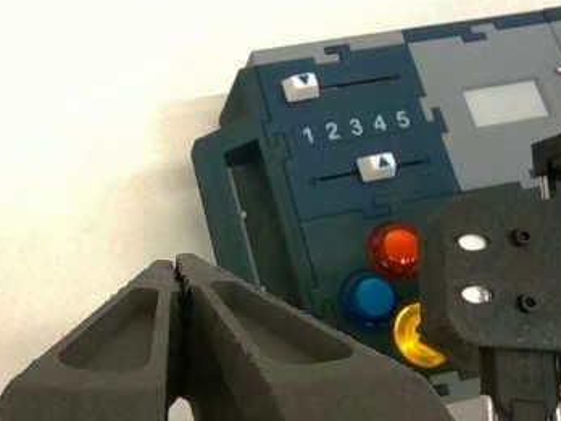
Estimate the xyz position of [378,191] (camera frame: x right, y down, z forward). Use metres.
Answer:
(0.053, -0.012, 0.420)

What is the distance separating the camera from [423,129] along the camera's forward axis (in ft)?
1.443

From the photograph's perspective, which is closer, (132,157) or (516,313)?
(516,313)

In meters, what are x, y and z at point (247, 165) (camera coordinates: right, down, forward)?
(-0.021, -0.028, 0.432)

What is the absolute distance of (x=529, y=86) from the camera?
469 mm

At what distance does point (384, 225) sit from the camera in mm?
412

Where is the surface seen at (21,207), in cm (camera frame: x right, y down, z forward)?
(-17.2, -0.1, 44.7)

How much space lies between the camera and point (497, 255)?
222mm

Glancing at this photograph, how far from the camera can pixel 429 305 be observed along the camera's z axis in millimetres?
225

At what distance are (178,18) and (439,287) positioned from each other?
0.362 metres

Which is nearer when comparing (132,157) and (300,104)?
(300,104)

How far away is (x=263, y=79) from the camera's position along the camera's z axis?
42.2cm

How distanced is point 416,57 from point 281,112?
3.84 inches

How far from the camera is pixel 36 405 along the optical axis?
77mm

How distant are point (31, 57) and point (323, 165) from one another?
0.745ft

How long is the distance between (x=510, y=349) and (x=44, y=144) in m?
0.345

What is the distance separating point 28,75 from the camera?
1.554ft

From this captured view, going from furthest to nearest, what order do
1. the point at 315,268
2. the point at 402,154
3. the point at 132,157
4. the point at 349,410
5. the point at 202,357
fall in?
the point at 132,157 → the point at 402,154 → the point at 315,268 → the point at 202,357 → the point at 349,410

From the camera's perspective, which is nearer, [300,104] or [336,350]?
[336,350]

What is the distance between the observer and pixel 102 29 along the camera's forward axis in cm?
49.8

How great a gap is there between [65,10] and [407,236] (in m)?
0.292

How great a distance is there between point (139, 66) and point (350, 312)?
23.5cm

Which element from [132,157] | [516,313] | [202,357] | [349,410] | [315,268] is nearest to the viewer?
[349,410]
